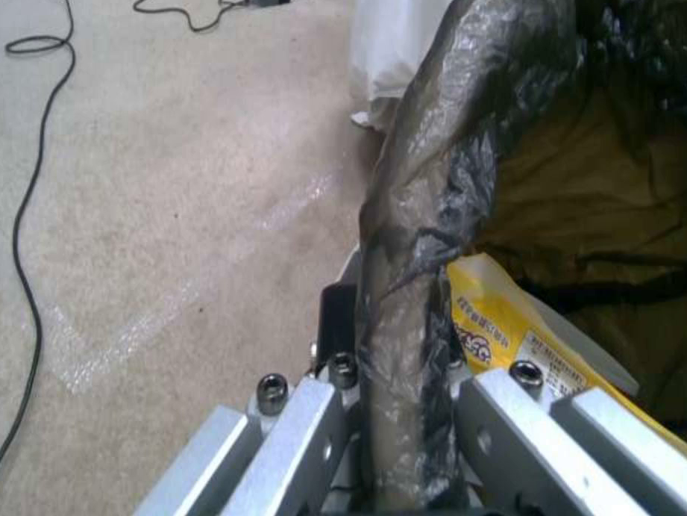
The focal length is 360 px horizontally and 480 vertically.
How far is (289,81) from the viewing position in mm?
990

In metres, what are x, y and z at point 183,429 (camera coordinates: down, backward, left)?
(0.163, -0.460, 0.204)

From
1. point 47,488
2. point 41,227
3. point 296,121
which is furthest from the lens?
point 296,121

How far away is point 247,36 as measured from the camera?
1124mm

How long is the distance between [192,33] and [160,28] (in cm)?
9.0

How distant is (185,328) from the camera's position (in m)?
0.539

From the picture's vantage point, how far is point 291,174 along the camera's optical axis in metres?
0.766

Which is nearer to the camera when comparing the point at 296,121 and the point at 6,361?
the point at 6,361

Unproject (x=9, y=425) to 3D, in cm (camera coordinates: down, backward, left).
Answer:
(15.1, -43.4, 40.3)

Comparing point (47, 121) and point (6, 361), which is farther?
point (47, 121)

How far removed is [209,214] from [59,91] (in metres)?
0.488

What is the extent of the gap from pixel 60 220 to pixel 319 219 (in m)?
0.447

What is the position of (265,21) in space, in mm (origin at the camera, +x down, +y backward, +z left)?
(-586, -1211, 258)

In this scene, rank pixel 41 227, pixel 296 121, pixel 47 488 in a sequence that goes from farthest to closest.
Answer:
pixel 296 121 > pixel 41 227 > pixel 47 488

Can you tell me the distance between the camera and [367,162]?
0.810 metres

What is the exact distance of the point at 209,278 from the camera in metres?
0.593

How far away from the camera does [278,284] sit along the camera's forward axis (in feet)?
1.983

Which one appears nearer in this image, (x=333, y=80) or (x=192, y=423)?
(x=192, y=423)

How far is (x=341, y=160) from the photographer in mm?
810

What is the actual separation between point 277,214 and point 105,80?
556 mm

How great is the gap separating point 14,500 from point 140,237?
0.321 m

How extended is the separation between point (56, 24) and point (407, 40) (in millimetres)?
1035

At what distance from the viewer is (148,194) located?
2.244ft
